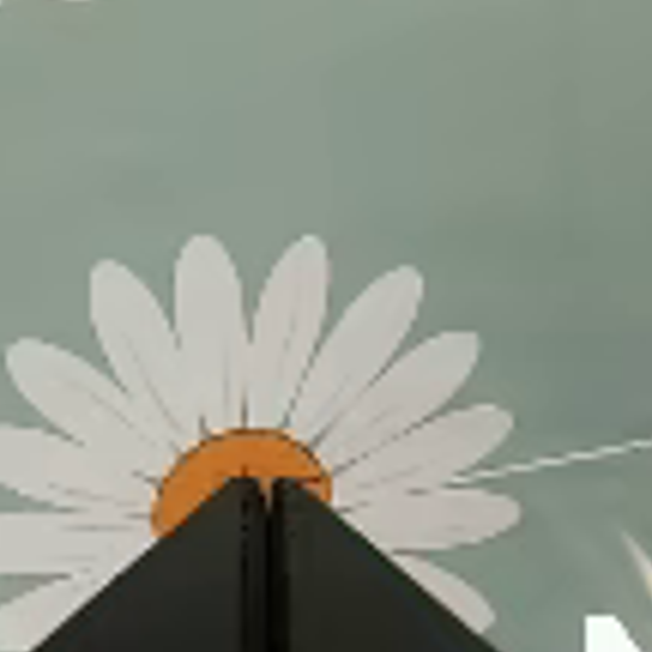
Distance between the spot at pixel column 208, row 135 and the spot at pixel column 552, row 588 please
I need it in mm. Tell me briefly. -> Somewhere around 126 mm.
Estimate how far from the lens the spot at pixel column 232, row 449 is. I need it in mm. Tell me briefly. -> Looks like 294 mm.
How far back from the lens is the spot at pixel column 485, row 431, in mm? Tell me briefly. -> Around 306 mm.
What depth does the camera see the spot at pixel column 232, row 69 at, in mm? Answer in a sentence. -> The camera is 275 mm from the spot at pixel column 232, row 69.
